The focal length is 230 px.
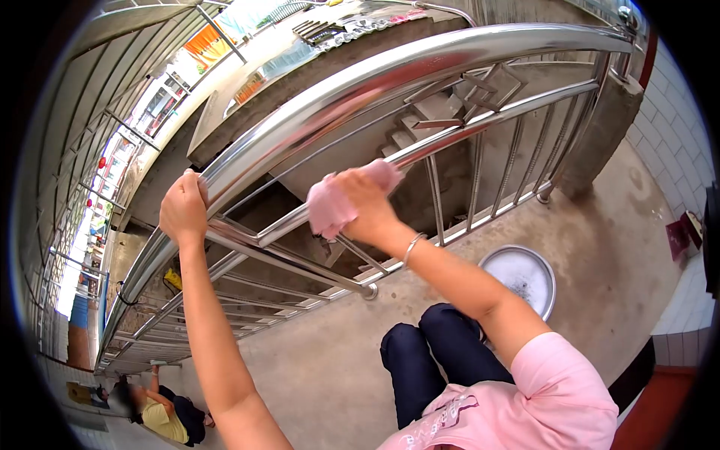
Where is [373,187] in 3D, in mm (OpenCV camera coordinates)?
(6, -83, 366)

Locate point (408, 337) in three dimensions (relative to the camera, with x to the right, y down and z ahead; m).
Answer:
(0.097, 0.243, 0.534)

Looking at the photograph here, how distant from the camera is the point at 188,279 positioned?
8.47 inches

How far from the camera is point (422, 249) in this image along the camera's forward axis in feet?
1.100

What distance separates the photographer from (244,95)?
5.340m

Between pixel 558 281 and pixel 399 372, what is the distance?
0.885 metres

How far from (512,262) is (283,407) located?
1.395 metres

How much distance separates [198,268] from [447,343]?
561 millimetres

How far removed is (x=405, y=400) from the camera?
0.489 meters

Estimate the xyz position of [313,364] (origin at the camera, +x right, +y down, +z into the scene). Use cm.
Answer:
(-28.2, 63.1, 102.5)

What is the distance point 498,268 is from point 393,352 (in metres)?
0.608

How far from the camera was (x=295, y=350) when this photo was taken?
1098mm

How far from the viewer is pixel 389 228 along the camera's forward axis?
1.189 ft

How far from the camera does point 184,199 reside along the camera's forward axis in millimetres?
222

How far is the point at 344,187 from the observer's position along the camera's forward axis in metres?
0.362

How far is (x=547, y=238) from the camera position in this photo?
0.859 meters

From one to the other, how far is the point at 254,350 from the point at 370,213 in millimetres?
1322
